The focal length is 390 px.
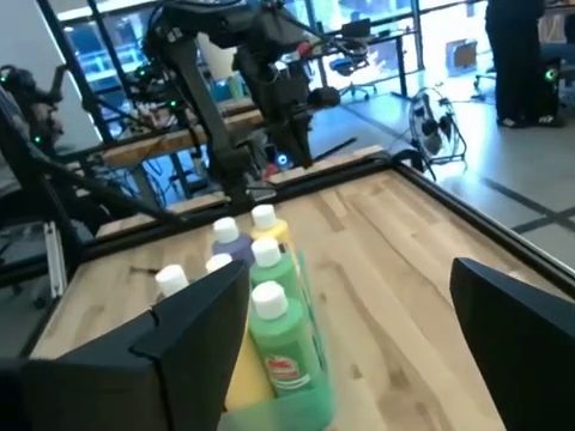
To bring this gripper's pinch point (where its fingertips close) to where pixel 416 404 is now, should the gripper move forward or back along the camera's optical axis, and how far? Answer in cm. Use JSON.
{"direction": "forward", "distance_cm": 27.6}

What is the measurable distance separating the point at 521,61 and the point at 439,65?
1.936 meters

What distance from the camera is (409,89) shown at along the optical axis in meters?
4.828

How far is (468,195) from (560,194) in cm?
50.1

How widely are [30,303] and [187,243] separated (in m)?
2.202

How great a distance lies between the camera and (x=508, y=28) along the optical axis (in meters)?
2.912

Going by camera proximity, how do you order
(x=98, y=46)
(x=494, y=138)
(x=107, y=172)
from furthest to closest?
1. (x=494, y=138)
2. (x=98, y=46)
3. (x=107, y=172)

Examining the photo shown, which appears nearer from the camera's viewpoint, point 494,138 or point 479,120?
point 494,138

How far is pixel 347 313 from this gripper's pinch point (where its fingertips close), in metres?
0.440

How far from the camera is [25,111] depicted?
1841 mm

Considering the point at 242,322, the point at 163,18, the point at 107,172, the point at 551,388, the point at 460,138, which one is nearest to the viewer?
the point at 551,388

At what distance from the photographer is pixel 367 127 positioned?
12.769 feet

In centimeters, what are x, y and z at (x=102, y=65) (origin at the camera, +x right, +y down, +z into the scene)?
(-109.1, -89.4, 240.1)

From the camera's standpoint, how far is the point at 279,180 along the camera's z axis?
0.952 m

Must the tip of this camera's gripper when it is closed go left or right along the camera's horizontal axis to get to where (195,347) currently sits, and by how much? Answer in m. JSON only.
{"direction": "left", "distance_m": 0.037}

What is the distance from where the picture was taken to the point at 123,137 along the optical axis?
6.567 ft

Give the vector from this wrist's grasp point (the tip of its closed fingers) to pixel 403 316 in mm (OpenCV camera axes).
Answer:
(129, 113, 385)

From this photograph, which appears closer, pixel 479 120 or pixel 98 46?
pixel 98 46

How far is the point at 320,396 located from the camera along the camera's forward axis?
36.4 centimetres

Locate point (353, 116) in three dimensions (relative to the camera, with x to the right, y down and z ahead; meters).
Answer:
(0.765, -1.125, 4.382)

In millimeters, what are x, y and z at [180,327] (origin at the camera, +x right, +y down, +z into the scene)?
(-18, 19, 69)

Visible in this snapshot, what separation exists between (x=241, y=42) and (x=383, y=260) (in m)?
0.398

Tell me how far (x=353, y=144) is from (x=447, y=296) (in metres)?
3.152

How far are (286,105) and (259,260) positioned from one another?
0.265 m

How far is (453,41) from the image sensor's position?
467.6 cm

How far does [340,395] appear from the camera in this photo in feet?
1.373

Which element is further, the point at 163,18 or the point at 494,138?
the point at 494,138
